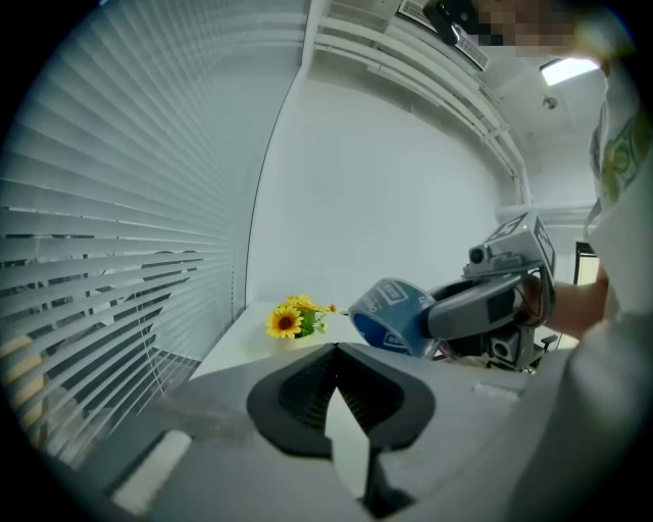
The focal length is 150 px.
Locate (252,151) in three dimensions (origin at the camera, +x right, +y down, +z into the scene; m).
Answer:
(-0.306, -0.445, 0.502)

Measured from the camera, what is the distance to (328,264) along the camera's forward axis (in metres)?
0.77

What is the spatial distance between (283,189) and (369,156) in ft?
1.73

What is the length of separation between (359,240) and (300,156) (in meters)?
0.53

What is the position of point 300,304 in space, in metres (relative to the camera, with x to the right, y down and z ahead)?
(-0.082, 0.123, 0.430)

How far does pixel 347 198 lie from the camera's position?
0.76 m

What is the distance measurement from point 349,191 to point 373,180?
166 mm

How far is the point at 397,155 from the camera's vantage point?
2.624ft

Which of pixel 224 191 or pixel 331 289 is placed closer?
pixel 224 191

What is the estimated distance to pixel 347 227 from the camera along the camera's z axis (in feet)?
2.54

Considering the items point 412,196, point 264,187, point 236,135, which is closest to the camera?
point 236,135

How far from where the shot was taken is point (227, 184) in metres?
0.40

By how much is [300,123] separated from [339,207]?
52.7 cm

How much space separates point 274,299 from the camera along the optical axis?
2.417 ft

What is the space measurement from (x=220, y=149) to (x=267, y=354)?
58.7 cm

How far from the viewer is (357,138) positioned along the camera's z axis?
2.431ft

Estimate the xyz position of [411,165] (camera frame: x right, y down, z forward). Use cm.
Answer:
(53.1, -62.0, 82.5)

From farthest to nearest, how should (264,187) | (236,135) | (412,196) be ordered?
(412,196) → (264,187) → (236,135)

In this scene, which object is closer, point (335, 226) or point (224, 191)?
point (224, 191)

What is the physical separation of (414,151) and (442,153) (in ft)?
1.02

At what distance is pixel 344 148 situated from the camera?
731mm

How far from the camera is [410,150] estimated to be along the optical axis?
0.82m

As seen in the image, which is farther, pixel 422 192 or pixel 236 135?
pixel 422 192
